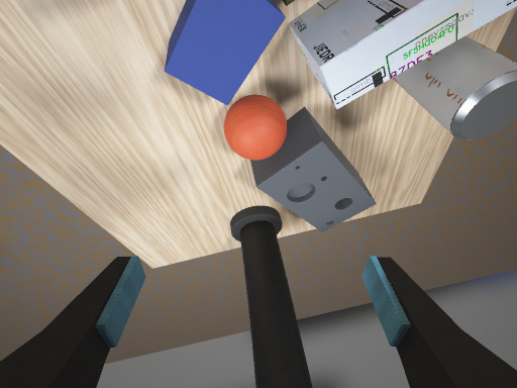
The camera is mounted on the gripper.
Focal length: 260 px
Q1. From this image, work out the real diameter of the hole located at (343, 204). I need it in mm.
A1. 25

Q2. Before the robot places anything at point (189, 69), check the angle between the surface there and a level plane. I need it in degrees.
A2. 0

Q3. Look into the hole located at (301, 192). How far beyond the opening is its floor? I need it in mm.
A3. 8

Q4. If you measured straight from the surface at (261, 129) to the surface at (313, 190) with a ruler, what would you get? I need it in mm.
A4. 119

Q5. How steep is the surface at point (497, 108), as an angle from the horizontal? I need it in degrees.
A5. 0

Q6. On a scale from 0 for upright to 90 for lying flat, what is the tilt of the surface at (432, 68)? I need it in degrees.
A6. 0

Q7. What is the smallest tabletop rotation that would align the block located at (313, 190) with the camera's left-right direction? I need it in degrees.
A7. 50

